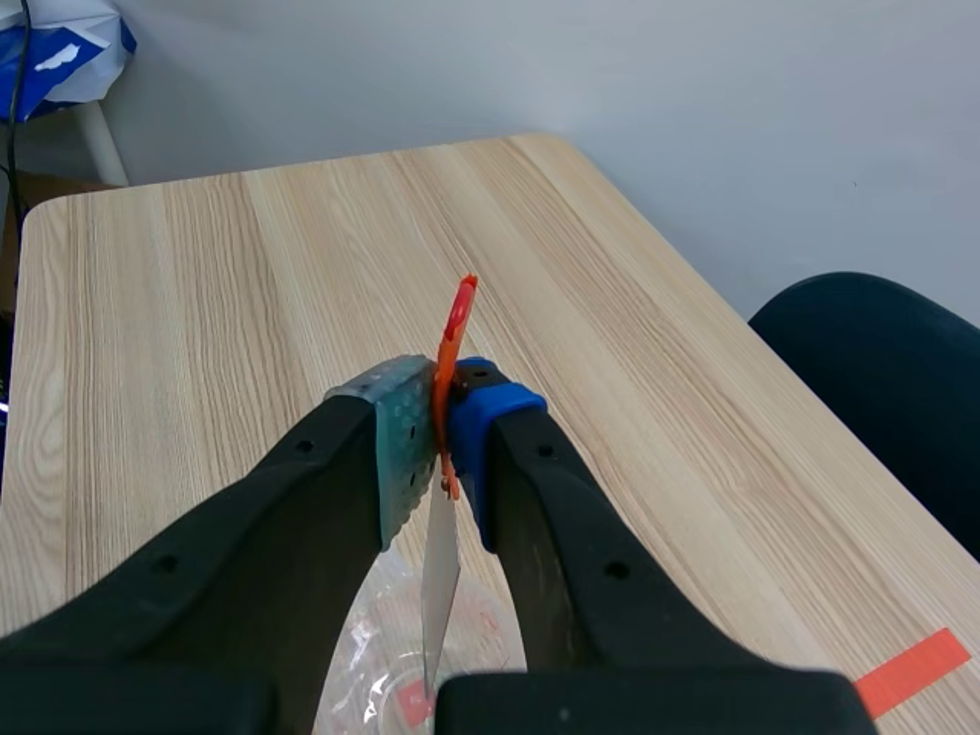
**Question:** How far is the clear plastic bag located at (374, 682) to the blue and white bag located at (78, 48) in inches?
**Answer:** roughly 29.4 in

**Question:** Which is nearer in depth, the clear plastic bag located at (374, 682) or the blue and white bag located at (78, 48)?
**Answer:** the clear plastic bag

